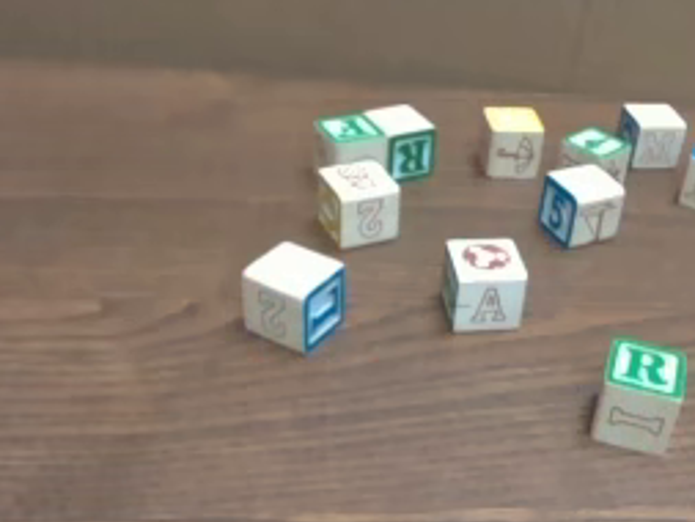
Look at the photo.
- Estimate the camera's range to the spot at pixel x=232, y=188. No need to be exact. Say it as you would aloud.
- Four hundred ninety millimetres
- Estimate the distance that separates the spot at pixel x=42, y=350 and the spot at pixel x=289, y=48. No need to be exact. Say it as you would aloud.
- Three hundred nine millimetres
- How far does the camera sit from the spot at pixel x=534, y=42? No need to be exact. Say it as you would aloud.
- Six hundred five millimetres
- Of the spot at pixel x=179, y=114 and the spot at pixel x=325, y=229, which lies nearer to the camera?
- The spot at pixel x=325, y=229
- Check whether the spot at pixel x=380, y=160 lies at a greater depth than the spot at pixel x=42, y=350.
- Yes
- How far is the spot at pixel x=289, y=48 from where the picture was taken? No need to be exact. Say it as you would aloud.
- Six hundred eighteen millimetres
